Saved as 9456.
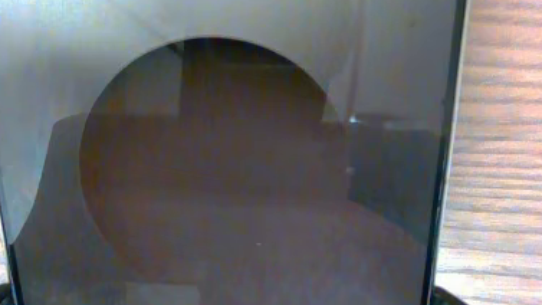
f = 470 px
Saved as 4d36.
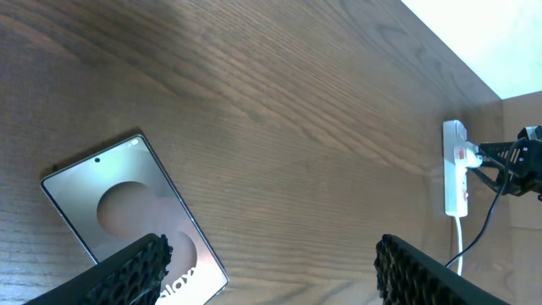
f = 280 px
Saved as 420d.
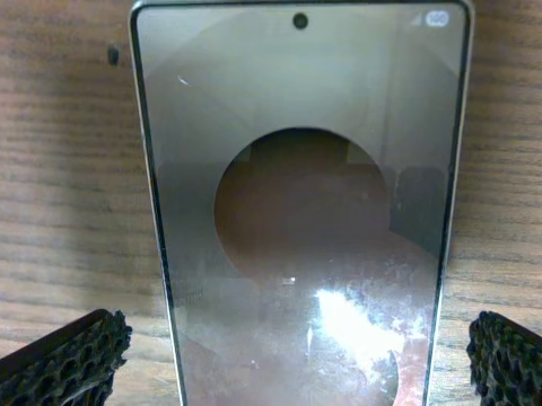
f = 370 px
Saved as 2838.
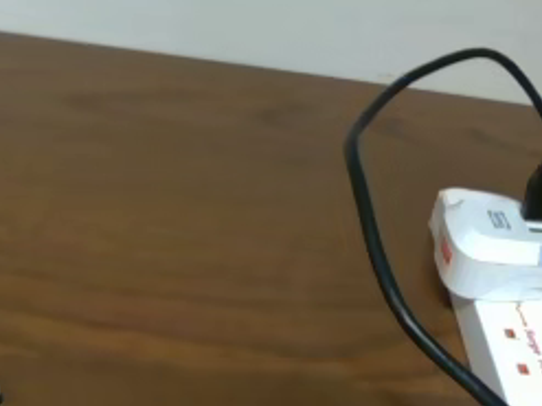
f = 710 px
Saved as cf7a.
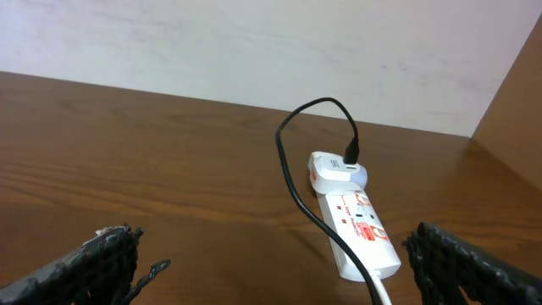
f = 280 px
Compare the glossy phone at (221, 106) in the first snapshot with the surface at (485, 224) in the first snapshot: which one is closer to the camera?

The closer one is the glossy phone at (221, 106) in the first snapshot.

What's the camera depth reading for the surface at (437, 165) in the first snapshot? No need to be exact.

Depth: 8 cm.

